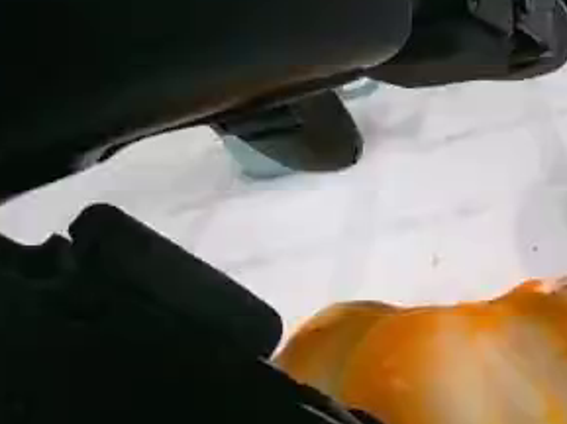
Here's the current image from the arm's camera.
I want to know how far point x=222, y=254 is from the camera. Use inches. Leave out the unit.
14.0
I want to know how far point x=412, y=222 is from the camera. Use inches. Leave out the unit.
12.5
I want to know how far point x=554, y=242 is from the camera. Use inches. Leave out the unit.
10.3
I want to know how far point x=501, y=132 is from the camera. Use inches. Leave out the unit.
14.6
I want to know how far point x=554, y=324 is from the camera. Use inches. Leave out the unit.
5.8
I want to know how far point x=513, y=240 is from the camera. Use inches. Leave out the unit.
10.7
